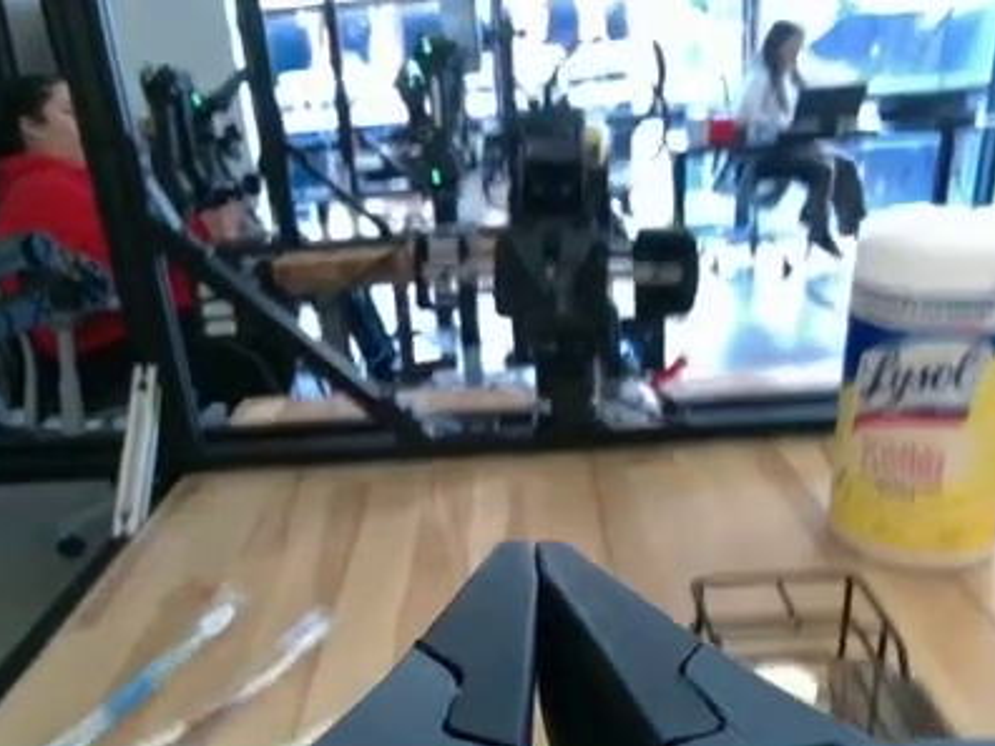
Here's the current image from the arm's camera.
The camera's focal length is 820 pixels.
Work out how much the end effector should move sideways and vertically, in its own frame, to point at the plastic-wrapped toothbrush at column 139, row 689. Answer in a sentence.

The alignment correction needed for the plastic-wrapped toothbrush at column 139, row 689 in the end effector's frame is 20.2 cm to the left and 24.5 cm down.

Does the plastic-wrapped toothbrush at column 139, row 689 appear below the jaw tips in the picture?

Yes.

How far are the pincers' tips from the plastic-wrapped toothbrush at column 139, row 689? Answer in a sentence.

Distance from the claw tips to the plastic-wrapped toothbrush at column 139, row 689 is estimated at 43.4 cm.

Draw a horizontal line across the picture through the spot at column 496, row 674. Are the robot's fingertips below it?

No.

